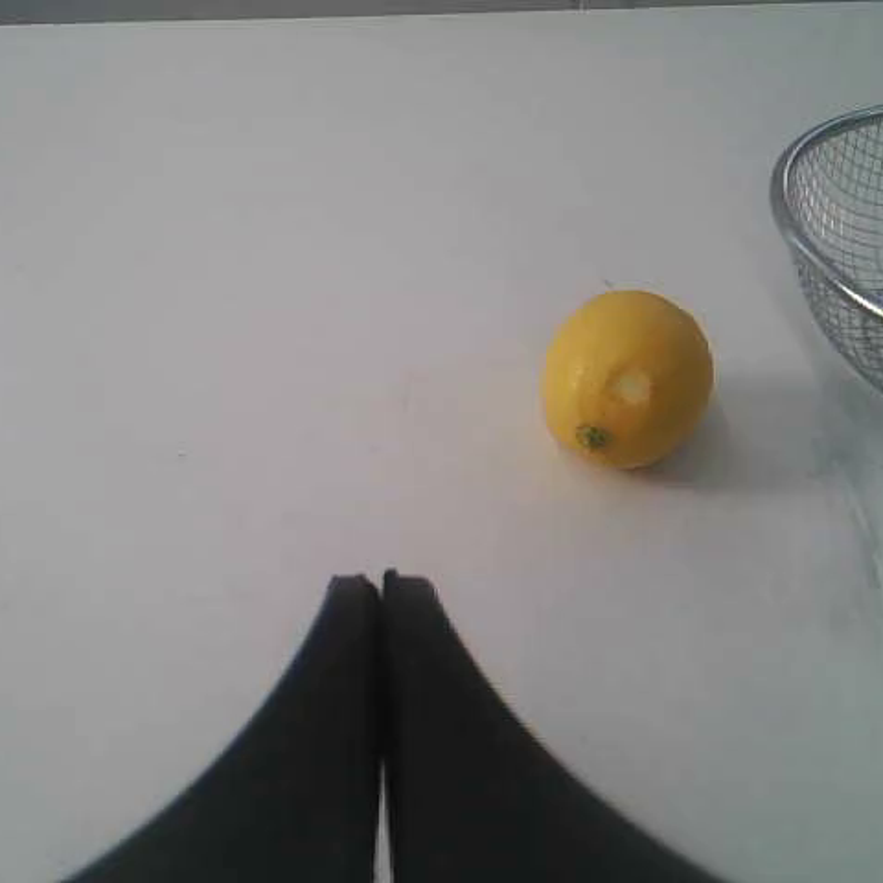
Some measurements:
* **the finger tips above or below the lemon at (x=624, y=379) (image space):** below
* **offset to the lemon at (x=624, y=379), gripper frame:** 79 mm to the right, then 22 mm down, then 169 mm forward
